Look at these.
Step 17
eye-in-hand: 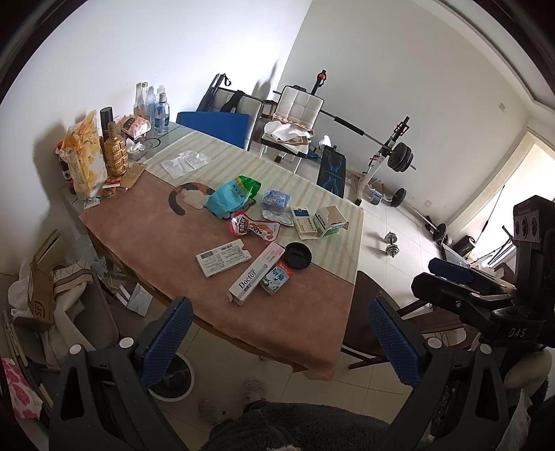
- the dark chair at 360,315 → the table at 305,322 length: 527 millimetres
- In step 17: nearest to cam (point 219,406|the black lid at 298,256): the black lid at 298,256
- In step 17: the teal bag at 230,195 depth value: 683 millimetres
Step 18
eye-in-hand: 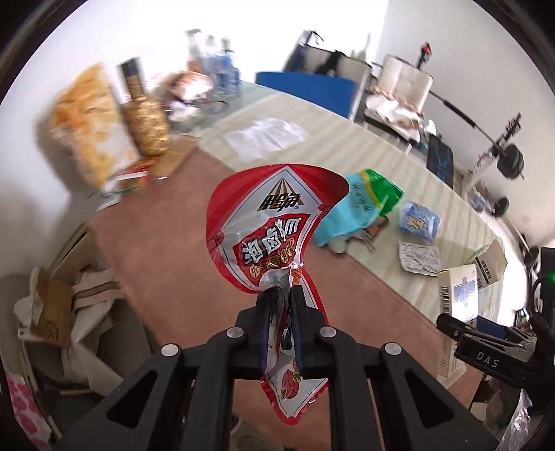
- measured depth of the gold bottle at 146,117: 359 millimetres
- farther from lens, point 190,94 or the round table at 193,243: point 190,94
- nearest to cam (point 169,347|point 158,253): point 169,347
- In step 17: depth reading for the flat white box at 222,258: 579 millimetres
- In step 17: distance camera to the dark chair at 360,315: 934 millimetres
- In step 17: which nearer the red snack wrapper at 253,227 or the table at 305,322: the table
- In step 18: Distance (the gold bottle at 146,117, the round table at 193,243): 317 millimetres
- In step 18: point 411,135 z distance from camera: 1126 millimetres
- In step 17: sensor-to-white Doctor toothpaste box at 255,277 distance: 547 millimetres
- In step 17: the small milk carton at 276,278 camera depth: 566 millimetres
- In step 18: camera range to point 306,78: 787 millimetres
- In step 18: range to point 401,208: 424 millimetres
